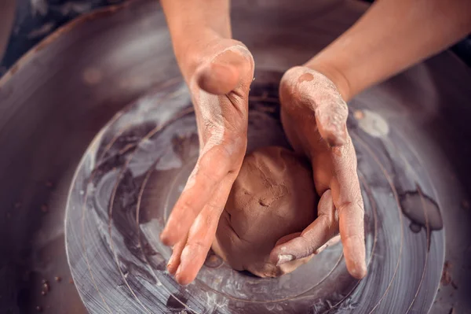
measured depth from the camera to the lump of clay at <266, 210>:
39.9 cm
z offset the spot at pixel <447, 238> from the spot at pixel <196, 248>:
8.4 cm
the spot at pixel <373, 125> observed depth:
49.9 cm
